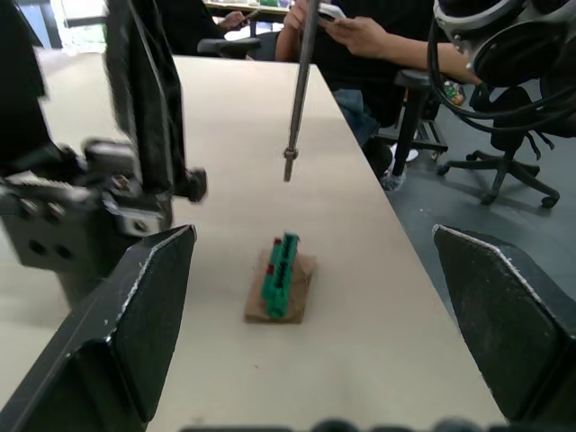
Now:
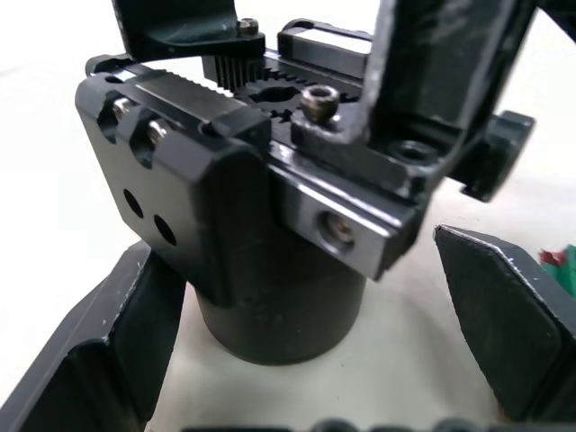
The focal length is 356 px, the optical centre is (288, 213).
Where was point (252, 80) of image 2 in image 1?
[76, 177]
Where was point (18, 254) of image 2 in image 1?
out of view
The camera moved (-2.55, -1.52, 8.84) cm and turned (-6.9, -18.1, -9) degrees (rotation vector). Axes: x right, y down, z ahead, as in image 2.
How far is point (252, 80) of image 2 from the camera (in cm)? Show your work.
Same point in image 1: (76, 177)
Lens distortion: small
Corrected for the turn = (76, 177) rotated by (6.9, 18.1, 9) degrees = (215, 118)
Disparity in y = 118 − 80 = 38 px
Pixels from centre = 118 − 213 = -95 px
Depth = (focal length × move down − pixels from centre × move ahead) ÷ disparity = (356 × (-1.52) − (-95) × 8.84) ÷ 38 = (-541.12 − (-839.8)) ÷ 38 = 298.68 ÷ 38 = 7.9 cm
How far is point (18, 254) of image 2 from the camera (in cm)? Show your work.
Same point in image 1: out of view, so can't triangulate
Depth by eye ≈ 11.1 cm
